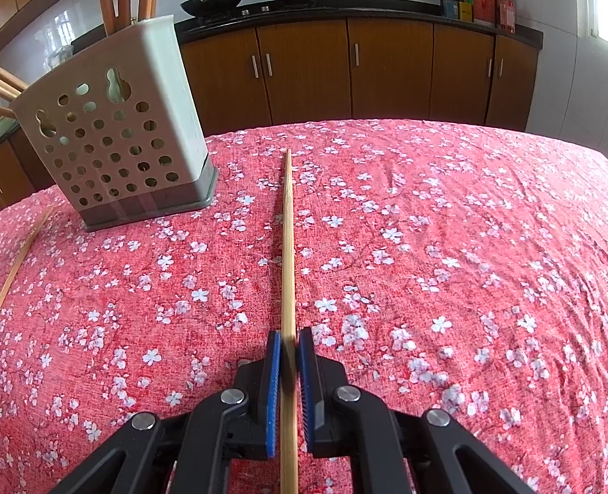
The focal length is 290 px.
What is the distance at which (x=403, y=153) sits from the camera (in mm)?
244

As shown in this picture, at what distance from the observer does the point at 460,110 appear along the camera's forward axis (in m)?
1.260

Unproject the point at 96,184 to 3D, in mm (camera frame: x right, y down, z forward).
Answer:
(-160, -52, 180)

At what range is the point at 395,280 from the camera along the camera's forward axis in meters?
0.150

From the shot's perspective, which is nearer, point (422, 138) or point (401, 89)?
point (422, 138)

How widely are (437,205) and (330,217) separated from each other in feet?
0.259

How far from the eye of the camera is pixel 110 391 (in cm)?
11.2

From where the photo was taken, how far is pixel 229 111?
1.193m

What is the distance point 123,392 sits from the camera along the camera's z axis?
4.42 inches

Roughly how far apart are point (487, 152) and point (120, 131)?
1.076ft

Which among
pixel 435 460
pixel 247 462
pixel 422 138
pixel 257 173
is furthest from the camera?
pixel 422 138

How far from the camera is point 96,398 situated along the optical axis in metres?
0.108

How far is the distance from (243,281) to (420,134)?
240 mm

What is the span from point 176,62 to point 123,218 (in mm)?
132

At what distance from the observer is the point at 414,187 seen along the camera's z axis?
0.681 feet

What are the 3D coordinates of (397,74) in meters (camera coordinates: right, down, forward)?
(0.444, -0.811, 1.133)

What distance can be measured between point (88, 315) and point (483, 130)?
0.435m

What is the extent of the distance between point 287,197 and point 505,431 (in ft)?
0.621

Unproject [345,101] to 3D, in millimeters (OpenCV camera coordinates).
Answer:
(197, -683, 1224)

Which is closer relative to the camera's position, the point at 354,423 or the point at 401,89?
the point at 354,423

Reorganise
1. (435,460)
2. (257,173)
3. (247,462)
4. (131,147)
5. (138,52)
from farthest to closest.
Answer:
(257,173) → (131,147) → (138,52) → (247,462) → (435,460)

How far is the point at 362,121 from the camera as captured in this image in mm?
298

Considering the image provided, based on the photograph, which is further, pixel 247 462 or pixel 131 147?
pixel 131 147
